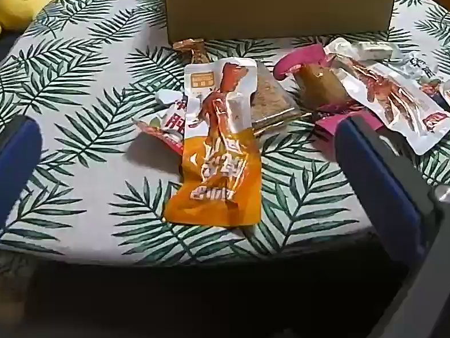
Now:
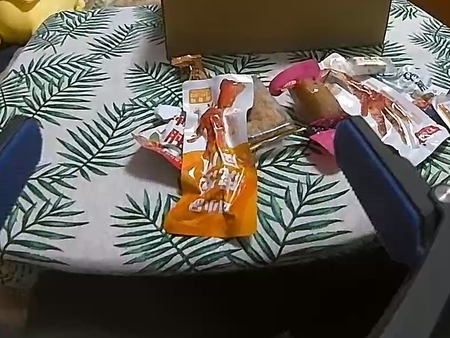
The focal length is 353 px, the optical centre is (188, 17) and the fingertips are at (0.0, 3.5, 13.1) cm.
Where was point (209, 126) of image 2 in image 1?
[212, 111]
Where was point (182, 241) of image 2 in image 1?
[183, 230]
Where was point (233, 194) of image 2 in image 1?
[236, 181]
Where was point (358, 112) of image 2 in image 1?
[364, 98]
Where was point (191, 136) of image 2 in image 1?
[192, 121]
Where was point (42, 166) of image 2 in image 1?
[39, 152]
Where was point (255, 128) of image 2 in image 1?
[259, 113]
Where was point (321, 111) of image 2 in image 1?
[326, 96]
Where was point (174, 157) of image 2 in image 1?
[175, 143]
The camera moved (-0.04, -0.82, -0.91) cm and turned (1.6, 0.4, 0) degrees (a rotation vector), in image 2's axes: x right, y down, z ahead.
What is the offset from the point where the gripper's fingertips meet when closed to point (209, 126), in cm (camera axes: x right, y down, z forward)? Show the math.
Match in image 1: (212, 111)
Lens distortion: small
With the camera's turn undone = (212, 111) rotated by (-1.6, -0.4, 0) degrees = (210, 122)
Parallax in y = 122 − 126 = -4 px, too small to triangulate
Depth by eye ≈ 29.7 cm
Right of the camera ≈ 1.8 cm
Down from the camera ≈ 9.5 cm
Offset = (right, down, depth) − fingertips = (1.8, 9.5, 29.7) − (0.0, 3.5, 13.1) = (1.8, 6.0, 16.6) cm
Between the fingers? no
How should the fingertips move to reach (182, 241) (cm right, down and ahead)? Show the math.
Match in image 1: (183, 230)
Lens distortion: too large to triangulate
Depth by eye ≈ 21.1 cm
Right of the camera ≈ -0.4 cm
Down from the camera ≈ 15.7 cm
Offset = (right, down, depth) − fingertips = (-0.4, 15.7, 21.1) − (0.0, 3.5, 13.1) = (-0.4, 12.2, 8.0) cm
Between the fingers? no
